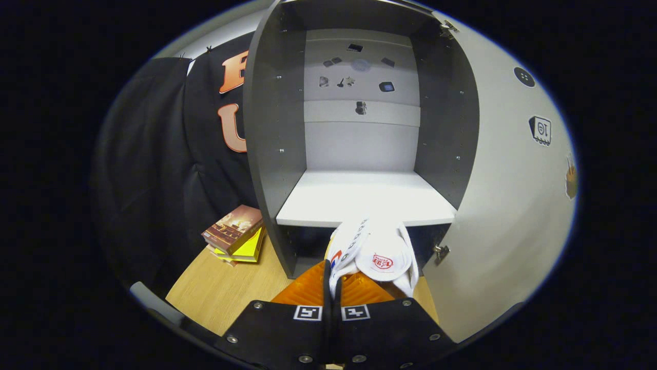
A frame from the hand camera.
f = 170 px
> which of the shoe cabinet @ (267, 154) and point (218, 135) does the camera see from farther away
Point (218, 135) is deeper.
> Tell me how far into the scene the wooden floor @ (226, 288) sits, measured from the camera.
Roughly 36.7 cm from the viewpoint.
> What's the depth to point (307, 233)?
Roughly 48.5 cm from the viewpoint.
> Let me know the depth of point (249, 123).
17.6 cm, roughly.
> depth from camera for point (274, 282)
It's 42.1 cm away.
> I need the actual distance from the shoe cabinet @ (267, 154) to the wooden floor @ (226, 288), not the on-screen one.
50.4 cm or so.
